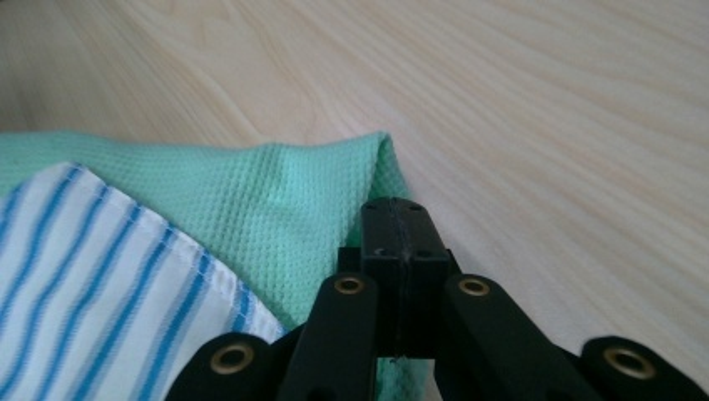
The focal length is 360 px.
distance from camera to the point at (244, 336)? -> 6.0cm
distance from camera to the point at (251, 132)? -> 15.9cm
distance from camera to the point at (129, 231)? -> 12.4cm
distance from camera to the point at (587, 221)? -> 12.7cm
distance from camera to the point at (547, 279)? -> 11.9cm
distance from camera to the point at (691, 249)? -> 12.0cm
